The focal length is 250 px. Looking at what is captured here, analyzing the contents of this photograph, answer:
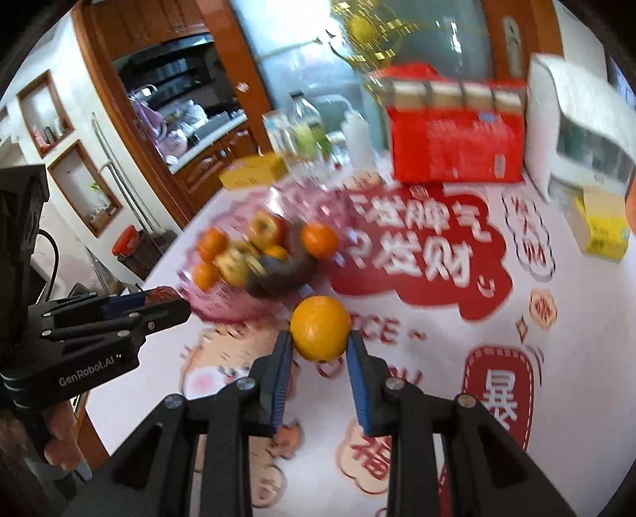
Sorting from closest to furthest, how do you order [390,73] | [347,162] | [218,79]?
[390,73] → [347,162] → [218,79]

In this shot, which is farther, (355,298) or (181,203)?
(181,203)

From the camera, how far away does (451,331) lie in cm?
24.2

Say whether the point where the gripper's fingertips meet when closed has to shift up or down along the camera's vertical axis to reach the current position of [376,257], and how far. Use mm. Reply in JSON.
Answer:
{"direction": "up", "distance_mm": 60}

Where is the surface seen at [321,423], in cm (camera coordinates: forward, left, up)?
(21.9, -0.3, -15.6)

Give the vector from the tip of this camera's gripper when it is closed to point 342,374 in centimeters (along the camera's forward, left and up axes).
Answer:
(12.0, -2.4, -7.3)

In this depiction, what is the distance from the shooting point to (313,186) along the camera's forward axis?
37.8cm

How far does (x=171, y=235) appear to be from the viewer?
1337 millimetres

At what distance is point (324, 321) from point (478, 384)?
0.21m

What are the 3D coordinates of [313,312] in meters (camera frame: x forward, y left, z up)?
(0.116, 0.003, -0.018)

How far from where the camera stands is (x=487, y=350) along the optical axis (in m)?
0.21

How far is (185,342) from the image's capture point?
332 mm

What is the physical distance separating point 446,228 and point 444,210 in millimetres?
44

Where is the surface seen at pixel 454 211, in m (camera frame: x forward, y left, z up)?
(0.354, -0.229, 0.105)

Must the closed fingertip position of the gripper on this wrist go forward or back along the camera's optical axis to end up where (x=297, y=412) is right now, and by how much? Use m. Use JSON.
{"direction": "forward", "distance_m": 0.103}

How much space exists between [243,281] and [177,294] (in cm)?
16.5

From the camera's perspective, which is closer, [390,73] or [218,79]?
[390,73]

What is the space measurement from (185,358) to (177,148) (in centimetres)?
133.5

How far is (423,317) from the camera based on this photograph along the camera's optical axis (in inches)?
10.36

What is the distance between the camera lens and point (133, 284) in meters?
1.26

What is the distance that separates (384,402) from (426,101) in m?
0.43

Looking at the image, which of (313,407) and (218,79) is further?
(218,79)

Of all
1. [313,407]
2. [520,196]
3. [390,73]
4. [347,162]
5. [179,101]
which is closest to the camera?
[313,407]

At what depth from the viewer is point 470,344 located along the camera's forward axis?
0.23m

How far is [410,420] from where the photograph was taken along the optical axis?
6.1 cm

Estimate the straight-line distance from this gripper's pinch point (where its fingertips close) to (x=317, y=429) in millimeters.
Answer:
152

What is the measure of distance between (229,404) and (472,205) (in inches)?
17.48
